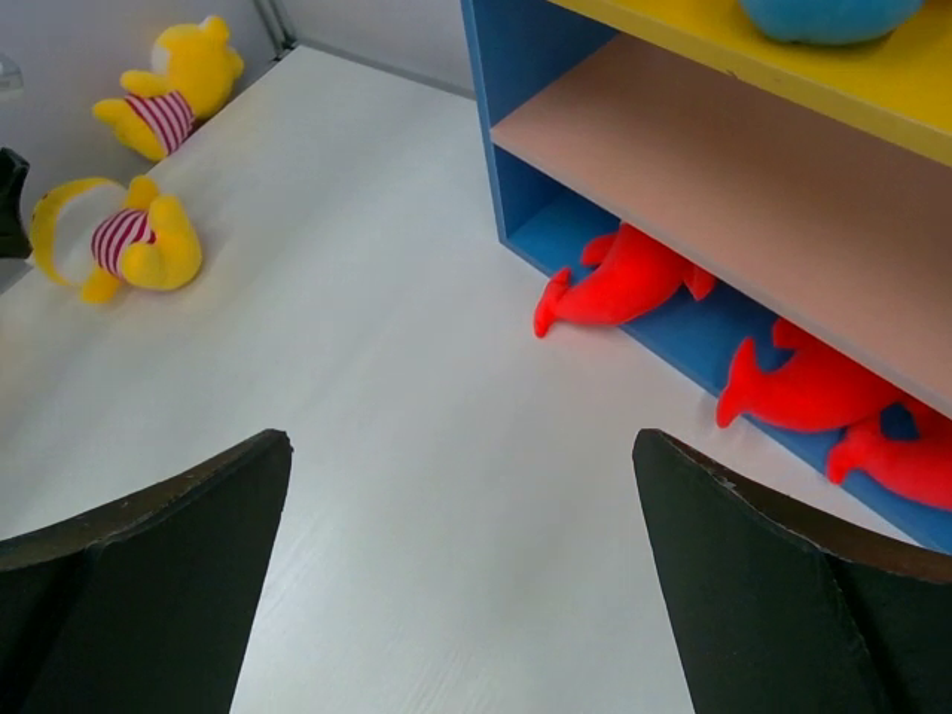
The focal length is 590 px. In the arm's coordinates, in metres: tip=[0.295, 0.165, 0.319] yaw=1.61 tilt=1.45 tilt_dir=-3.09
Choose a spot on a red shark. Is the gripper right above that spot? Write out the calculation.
Red shark: pixel (640, 274)
Where the gripper would land: (524, 628)
Error right in the picture: about 0.108 m
Error up in the picture: about 0.246 m
Picture right, in the arm's axes = (cos(yaw), sin(yaw)) = (cos(1.61), sin(1.61)) = (-0.039, 0.999)
Picture up, in the arm's axes = (-sin(yaw), cos(yaw)) = (-0.999, -0.039)
Move = error right * picture right + error up * picture up = 0.108 * (-0.039, 0.999) + 0.246 * (-0.999, -0.039) = (-0.250, 0.098) m
New position = tip + move = (0.295, 0.165) + (-0.250, 0.098) = (0.045, 0.263) m
Distance to move = sqrt((-0.250)^2 + 0.098^2) = 0.269 m
Lined up (within 0.02 m)? 0.269 >= 0.02, so no
